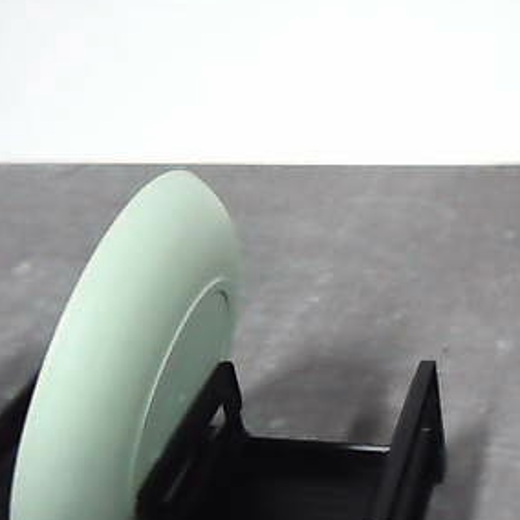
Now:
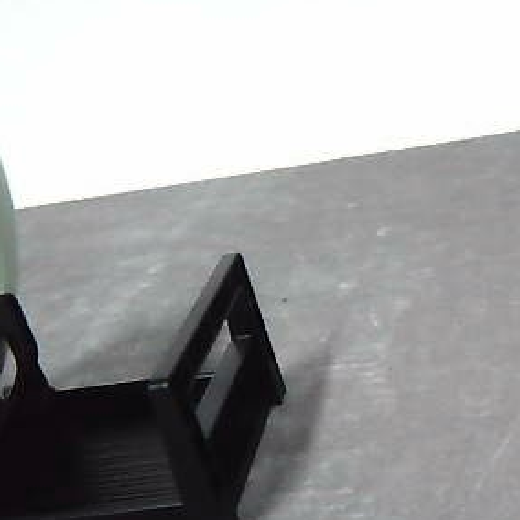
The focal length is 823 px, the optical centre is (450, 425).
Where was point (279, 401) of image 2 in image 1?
[439, 480]
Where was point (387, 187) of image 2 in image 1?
out of view
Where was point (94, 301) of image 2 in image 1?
[267, 308]
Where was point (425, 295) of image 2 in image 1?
out of view
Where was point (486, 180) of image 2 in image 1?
out of view
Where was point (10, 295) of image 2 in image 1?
[227, 363]
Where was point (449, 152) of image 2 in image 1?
out of view
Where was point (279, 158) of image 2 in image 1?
[440, 154]
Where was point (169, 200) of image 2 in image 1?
[332, 186]
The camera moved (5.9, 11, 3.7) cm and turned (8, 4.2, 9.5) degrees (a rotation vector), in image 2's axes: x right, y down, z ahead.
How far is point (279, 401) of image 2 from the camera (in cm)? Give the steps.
Same point in image 1: (439, 480)
Lens distortion: small
Corrected for the turn = (439, 480) rotated by (-8, -4.2, -9.5) degrees = (397, 603)
Parallax in y = 603 − 401 = 202 px
Pixels from centre = 603 − 425 = 178 px
Depth = (focal length × move down − pixels from centre × move ahead) / parallax = (823 × 11 − 178 × 3.7) / 202 = (9053 − 658.6) / 202 = 8394.4 / 202 = 41.6 cm
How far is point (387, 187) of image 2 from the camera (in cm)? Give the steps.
Same point in image 1: out of view, so can't triangulate
Estimated depth ≈ 66.8 cm
